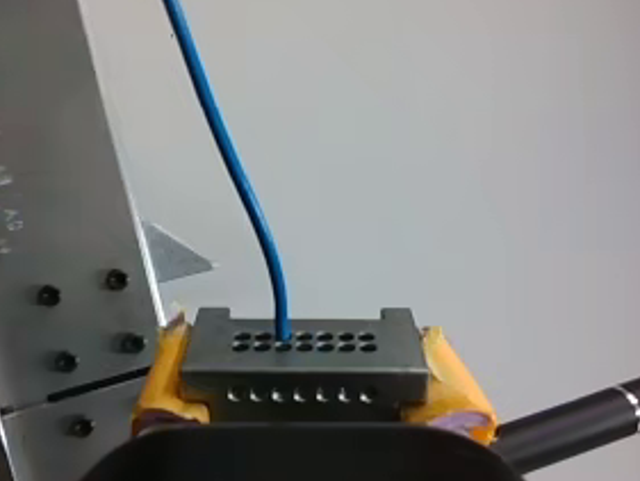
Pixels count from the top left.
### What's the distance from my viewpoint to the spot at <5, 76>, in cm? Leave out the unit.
30

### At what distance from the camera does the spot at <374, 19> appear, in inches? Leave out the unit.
14

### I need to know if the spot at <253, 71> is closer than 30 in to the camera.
Yep

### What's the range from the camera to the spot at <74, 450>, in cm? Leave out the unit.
30

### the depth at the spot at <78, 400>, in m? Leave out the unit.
0.30

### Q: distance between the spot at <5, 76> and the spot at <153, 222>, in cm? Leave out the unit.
9

